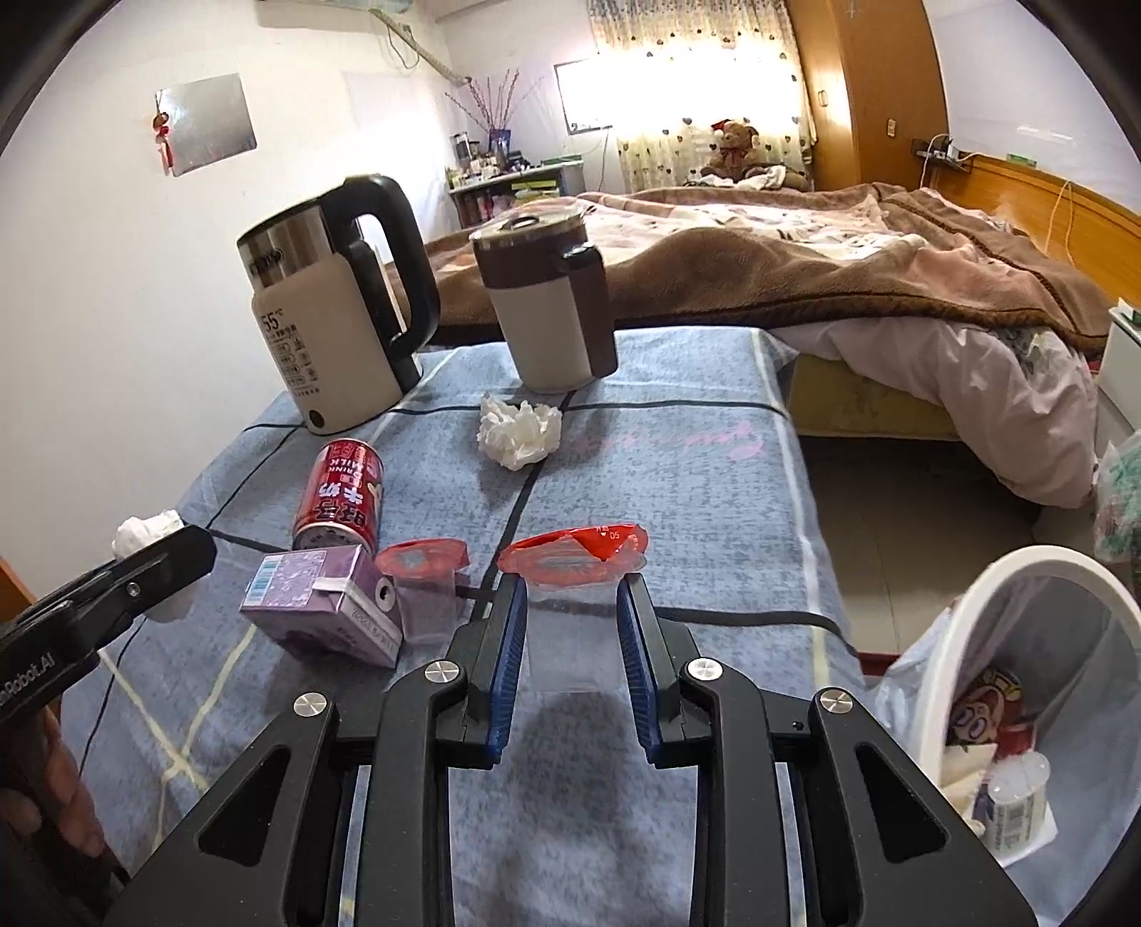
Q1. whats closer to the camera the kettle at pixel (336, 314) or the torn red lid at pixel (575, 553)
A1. torn red lid

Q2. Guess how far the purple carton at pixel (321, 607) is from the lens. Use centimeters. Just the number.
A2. 15.6

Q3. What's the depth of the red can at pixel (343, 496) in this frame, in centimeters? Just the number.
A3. 22.7

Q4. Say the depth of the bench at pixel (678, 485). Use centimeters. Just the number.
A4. 23.9

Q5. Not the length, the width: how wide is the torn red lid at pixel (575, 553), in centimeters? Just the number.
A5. 1.6

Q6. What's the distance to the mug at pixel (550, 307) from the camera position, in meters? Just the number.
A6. 0.295

